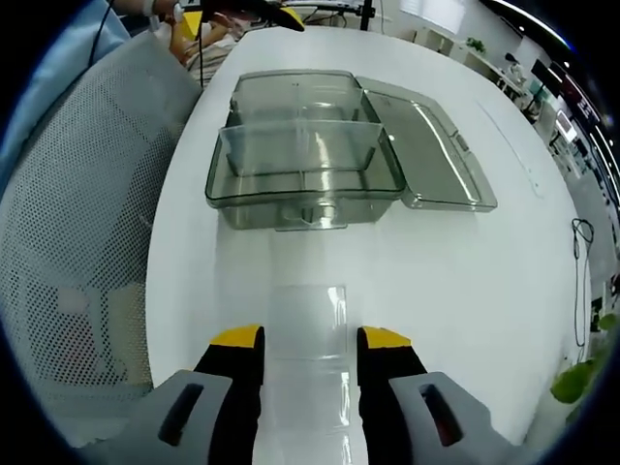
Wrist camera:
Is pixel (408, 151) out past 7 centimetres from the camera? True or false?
true
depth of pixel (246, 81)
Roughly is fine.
15 centimetres
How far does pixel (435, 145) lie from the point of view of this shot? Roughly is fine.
16 centimetres
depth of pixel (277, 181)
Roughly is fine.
16 centimetres
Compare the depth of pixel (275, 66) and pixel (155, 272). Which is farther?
pixel (275, 66)
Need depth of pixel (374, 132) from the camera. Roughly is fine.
12 centimetres
